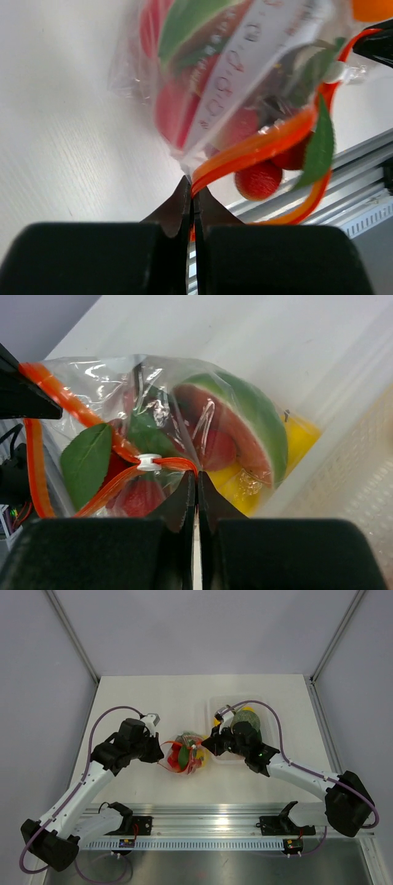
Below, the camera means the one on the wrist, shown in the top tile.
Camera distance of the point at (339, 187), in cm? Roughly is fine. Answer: I'd estimate 41 centimetres.
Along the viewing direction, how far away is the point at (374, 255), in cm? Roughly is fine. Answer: The camera is 47 centimetres from the point at (374, 255).
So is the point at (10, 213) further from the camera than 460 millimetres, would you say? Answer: No.
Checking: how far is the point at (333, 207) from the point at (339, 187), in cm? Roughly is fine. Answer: Looks like 4 centimetres.
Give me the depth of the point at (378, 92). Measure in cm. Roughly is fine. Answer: It's 39 centimetres away.
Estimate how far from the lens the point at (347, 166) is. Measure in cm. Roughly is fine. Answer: About 41 centimetres from the camera.
